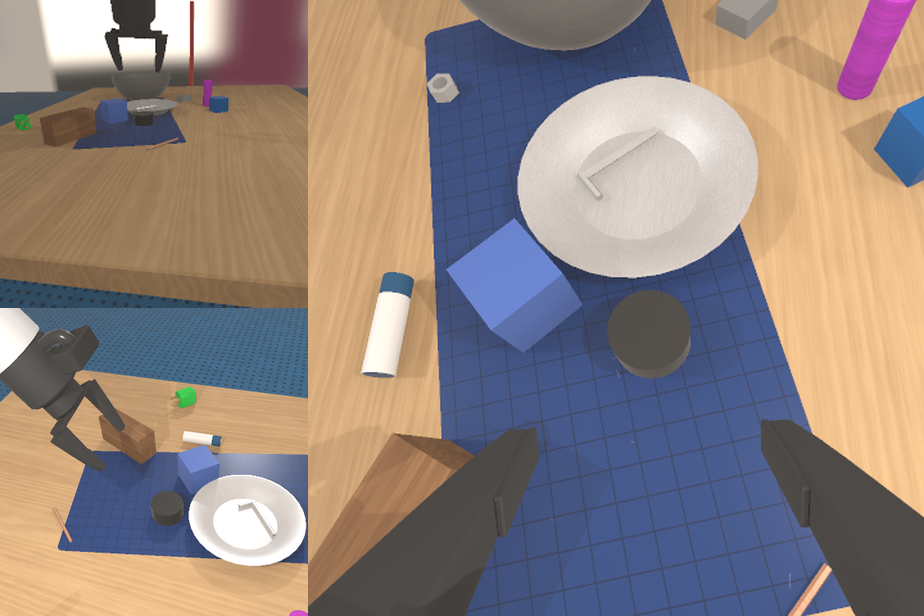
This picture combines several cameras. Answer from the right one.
Say the depth of the battery seen at (387, 326).
Answer:
27.3 centimetres
For this image, determine the depth of the plate seen at (643, 187).
Answer:
29.4 centimetres
Say how far the block seen at (515, 286) is from the battery seen at (387, 326).
Answer:
9.7 centimetres
